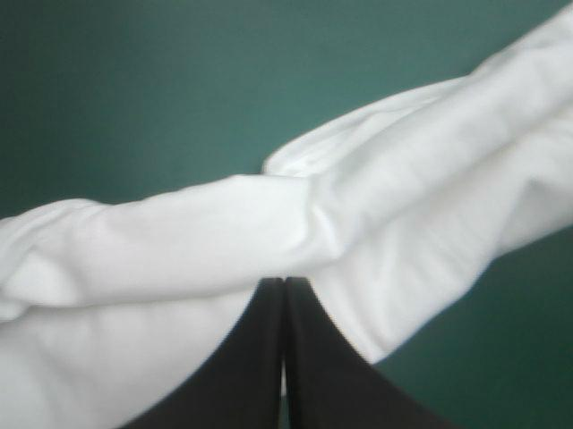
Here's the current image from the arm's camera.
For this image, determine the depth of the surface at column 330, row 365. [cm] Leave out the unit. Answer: 7.6
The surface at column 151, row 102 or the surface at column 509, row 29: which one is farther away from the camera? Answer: surface at column 509, row 29
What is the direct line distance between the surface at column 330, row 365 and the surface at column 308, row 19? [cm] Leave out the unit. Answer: 23.4
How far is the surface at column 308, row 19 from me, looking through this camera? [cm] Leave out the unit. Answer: 26.8
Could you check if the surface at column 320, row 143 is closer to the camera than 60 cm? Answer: Yes.
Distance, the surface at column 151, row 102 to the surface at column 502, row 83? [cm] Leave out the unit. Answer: 19.1
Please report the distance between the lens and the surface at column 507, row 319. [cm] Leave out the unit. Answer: 26.1
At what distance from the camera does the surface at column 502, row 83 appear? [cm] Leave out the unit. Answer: 23.8
